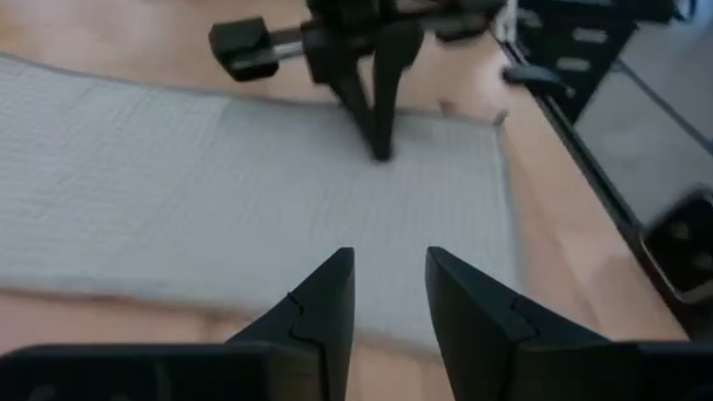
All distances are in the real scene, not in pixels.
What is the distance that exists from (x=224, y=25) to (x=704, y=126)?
2417mm

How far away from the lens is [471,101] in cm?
32.4

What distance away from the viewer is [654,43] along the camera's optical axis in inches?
98.52

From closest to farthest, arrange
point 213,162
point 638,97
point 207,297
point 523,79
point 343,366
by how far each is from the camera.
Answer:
point 343,366 → point 207,297 → point 213,162 → point 523,79 → point 638,97

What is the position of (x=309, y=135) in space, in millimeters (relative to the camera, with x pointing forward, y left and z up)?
(267, 33, 46)

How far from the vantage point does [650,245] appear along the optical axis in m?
0.20

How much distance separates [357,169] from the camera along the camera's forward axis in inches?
9.74

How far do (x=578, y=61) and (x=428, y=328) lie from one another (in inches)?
21.04

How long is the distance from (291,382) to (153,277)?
0.17 metres

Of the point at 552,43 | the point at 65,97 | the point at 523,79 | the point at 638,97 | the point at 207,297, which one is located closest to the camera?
the point at 207,297

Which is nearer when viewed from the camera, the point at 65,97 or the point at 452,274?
the point at 452,274

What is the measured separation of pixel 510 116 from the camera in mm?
314

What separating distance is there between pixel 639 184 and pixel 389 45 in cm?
167.4

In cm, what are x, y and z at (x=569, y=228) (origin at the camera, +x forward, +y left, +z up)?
(23.0, -13.0, -1.7)

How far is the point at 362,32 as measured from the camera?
0.762ft

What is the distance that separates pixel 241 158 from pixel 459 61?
0.25 metres

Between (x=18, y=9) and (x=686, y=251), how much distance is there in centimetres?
54.2

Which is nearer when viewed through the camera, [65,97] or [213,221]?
[213,221]

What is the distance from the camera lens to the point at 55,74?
0.29 metres

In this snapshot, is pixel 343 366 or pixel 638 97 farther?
pixel 638 97

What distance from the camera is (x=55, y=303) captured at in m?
0.17

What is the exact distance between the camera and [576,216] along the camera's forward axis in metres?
0.24

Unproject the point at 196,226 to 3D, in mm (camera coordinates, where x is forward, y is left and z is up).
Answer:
(202, 85, -14)
